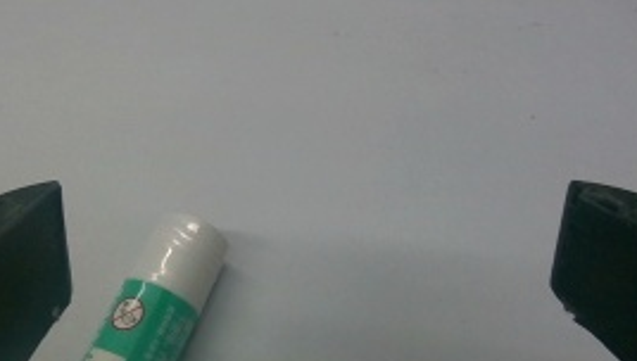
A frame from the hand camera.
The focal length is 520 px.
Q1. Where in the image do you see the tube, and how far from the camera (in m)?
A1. (139,357), 0.137 metres

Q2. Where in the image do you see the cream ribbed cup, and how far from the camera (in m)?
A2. No cream ribbed cup in view, so I can't say.

